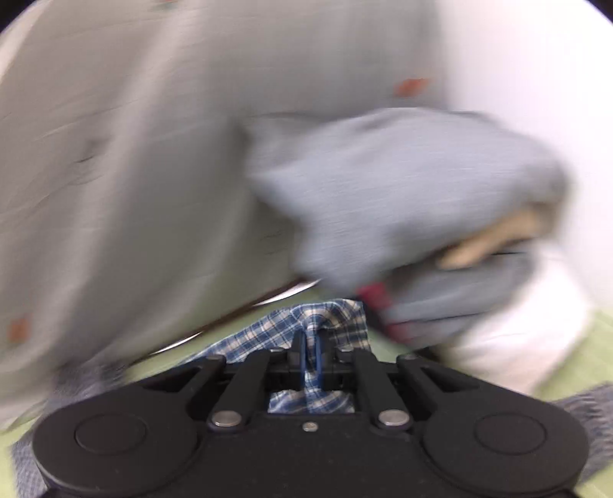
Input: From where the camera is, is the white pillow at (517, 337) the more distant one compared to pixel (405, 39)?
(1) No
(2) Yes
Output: 1
